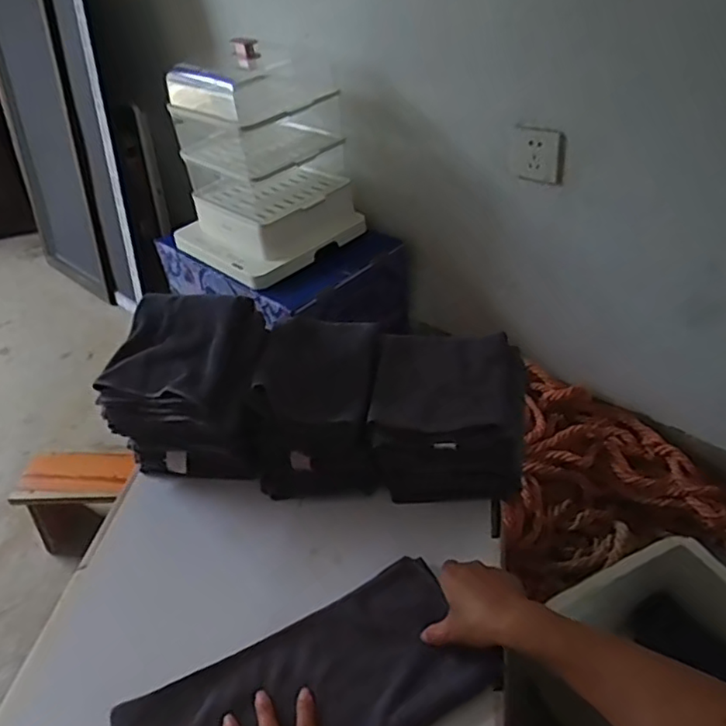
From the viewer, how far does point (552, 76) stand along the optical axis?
1.082 metres

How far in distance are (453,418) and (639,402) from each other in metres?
0.949

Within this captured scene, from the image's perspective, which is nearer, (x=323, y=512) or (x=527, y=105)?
(x=323, y=512)

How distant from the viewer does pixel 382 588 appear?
2.224 ft

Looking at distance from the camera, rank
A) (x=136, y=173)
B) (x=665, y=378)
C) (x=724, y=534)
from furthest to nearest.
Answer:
(x=136, y=173) → (x=665, y=378) → (x=724, y=534)

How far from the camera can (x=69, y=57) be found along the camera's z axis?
1683 mm

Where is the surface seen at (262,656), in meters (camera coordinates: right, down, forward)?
(-0.104, 0.303, 0.638)

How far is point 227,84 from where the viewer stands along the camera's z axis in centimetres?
117.0

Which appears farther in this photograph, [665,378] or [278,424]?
[665,378]

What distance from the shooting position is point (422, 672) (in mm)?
612

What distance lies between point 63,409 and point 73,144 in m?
0.808

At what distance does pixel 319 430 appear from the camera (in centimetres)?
74.5

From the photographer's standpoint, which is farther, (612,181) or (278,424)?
(612,181)

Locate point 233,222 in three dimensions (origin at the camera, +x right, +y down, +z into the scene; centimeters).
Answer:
(-28.5, -31.1, 136.5)

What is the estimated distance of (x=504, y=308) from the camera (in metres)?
1.558

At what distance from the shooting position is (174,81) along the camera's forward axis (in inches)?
49.05

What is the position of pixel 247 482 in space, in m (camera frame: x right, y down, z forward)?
(-0.155, 0.160, 0.831)

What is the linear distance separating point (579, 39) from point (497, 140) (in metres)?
0.246

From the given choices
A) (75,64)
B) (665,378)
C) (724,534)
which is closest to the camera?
(724,534)

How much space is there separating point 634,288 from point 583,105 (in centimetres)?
39.1

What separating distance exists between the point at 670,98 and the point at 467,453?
0.601 metres

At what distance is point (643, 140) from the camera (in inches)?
39.57

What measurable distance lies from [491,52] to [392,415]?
820mm
